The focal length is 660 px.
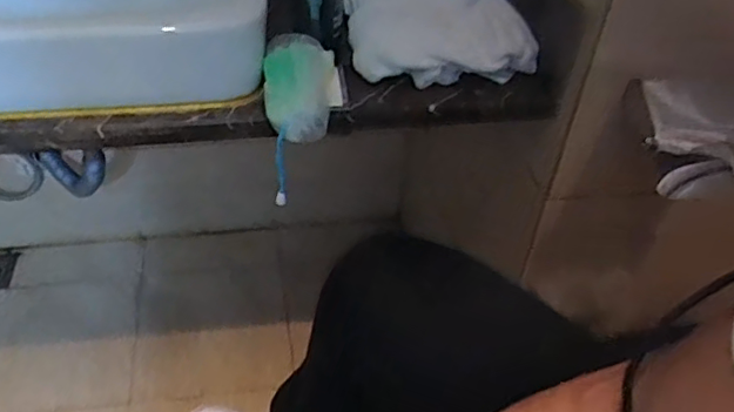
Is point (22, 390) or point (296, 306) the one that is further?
point (296, 306)

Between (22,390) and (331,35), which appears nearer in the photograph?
(331,35)

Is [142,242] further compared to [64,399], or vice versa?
[142,242]

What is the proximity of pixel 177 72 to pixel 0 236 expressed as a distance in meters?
0.921

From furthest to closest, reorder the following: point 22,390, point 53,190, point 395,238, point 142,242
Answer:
point 142,242, point 53,190, point 22,390, point 395,238

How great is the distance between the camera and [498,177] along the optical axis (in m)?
1.316

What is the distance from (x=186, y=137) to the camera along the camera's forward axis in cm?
70.3

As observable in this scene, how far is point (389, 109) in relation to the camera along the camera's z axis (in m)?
0.716

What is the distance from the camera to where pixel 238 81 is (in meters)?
0.698

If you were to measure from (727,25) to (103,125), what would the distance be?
2.174 feet

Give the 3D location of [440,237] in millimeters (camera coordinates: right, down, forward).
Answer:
(162, 69, 1499)

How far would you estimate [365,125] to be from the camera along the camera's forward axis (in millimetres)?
723

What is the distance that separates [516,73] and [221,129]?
1.102ft

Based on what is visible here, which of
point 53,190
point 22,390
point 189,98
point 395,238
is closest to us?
point 395,238

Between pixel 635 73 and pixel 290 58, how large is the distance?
39.9cm

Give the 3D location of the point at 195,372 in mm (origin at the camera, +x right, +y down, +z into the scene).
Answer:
(-321, 310, 1230)

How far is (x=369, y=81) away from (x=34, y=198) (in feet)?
2.876

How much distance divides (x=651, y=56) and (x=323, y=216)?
0.859m

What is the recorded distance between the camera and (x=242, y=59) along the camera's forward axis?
2.212ft

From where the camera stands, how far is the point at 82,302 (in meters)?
1.352

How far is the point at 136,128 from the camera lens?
0.672m

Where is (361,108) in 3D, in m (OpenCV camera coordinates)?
(-0.007, -0.105, 0.708)

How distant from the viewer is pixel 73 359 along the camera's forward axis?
1205mm
